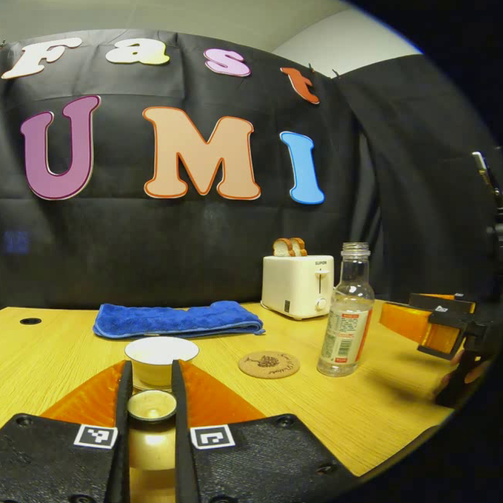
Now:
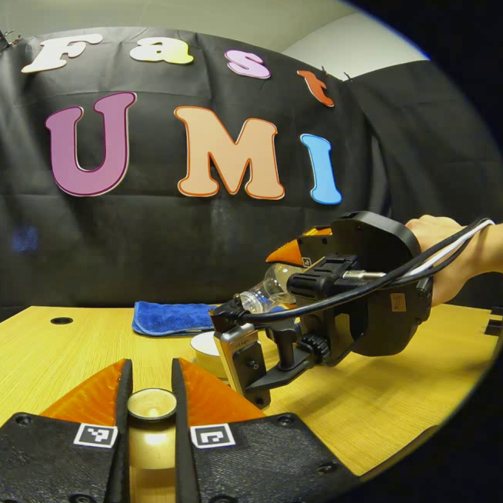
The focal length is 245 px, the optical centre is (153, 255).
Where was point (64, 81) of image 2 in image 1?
[40, 86]
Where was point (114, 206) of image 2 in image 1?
[83, 209]
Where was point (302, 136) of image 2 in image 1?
[282, 134]
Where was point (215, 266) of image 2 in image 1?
[186, 268]
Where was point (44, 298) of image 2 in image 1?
[19, 299]
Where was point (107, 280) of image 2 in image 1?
[77, 282]
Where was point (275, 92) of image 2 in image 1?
[254, 90]
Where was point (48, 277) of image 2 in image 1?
[21, 279]
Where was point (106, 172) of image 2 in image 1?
[73, 176]
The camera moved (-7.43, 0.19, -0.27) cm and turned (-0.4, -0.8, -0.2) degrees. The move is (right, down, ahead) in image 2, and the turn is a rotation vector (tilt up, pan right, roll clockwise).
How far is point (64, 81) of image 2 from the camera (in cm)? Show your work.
Same point in image 1: (40, 86)
Lens distortion: too large to triangulate
Depth by eye ≈ 56.9 cm
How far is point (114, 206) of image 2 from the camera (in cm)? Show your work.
Same point in image 1: (83, 209)
Lens distortion: too large to triangulate
Depth by eye ≈ 62.2 cm
